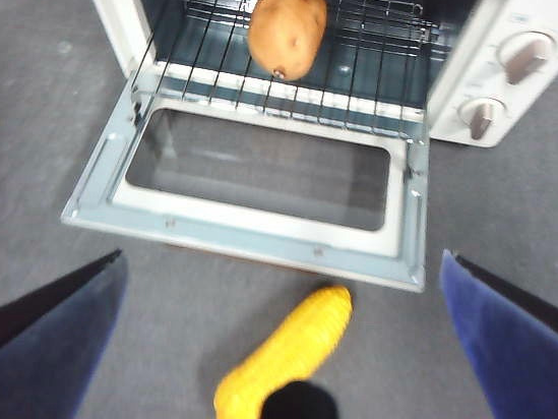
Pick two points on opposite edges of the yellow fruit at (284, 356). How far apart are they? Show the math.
True span ≈ 3.9 cm
Endpoints: (267, 338), (306, 378)
Span in the image = √((306 − 267)² + (378 − 338)²) = 56 px
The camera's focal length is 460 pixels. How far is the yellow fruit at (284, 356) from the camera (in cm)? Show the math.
Depth = focal length × true span ÷ span in the image = 460 × 3.9 ÷ 56 = 32.0 cm
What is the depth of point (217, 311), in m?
0.380
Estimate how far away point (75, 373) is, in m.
0.059
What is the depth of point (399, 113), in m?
0.426
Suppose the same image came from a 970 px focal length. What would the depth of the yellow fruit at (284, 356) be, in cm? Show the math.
Depth = focal length × true span ÷ span in the image = 970 × 3.9 ÷ 56 = 67.6 cm
